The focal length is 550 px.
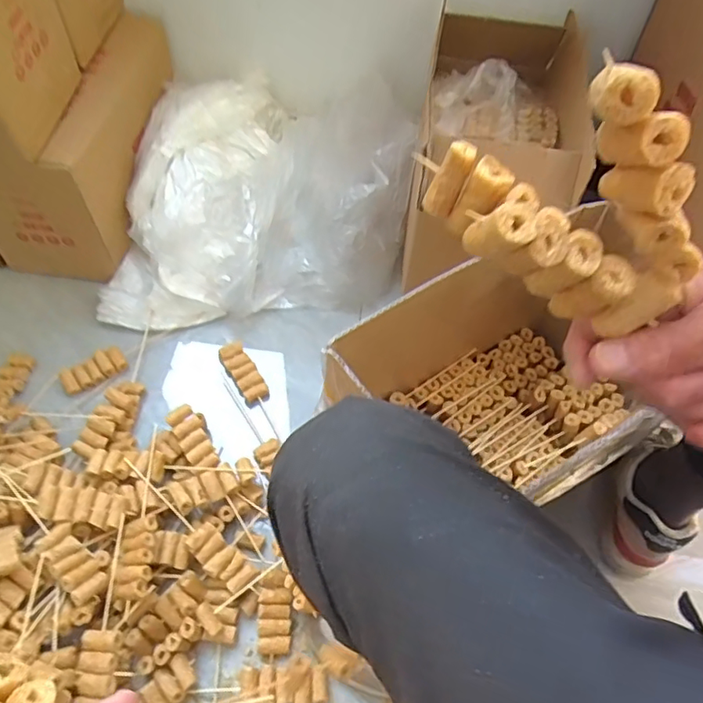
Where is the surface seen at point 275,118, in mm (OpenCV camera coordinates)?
(-137, -418, 991)

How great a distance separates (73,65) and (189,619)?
2.410 feet

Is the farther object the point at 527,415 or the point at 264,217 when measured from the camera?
the point at 264,217

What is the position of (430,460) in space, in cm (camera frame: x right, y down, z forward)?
(4.4, 6.1, 30.7)

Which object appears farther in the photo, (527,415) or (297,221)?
(297,221)

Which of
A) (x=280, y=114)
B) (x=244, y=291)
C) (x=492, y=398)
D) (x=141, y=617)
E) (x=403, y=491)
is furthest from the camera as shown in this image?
(x=280, y=114)

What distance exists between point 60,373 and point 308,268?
39.6 cm

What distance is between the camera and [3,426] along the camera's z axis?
2.395ft

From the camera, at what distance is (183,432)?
0.726m

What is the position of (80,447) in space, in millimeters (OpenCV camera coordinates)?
(-357, 126, 727)

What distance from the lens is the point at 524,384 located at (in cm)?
75.5

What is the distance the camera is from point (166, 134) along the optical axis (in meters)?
0.855

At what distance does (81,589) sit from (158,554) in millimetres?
88

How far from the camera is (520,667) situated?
0.826ft

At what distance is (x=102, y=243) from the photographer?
0.819 metres

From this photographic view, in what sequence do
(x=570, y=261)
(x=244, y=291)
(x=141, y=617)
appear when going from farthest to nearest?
1. (x=244, y=291)
2. (x=141, y=617)
3. (x=570, y=261)

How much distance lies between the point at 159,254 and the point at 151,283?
0.071m

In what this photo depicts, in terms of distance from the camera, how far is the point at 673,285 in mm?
246

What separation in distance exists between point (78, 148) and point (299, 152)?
30.4 centimetres

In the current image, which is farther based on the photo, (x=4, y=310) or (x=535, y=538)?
(x=4, y=310)

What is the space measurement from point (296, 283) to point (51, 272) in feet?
1.293

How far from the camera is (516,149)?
727 millimetres

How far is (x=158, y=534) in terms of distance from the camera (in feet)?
2.180
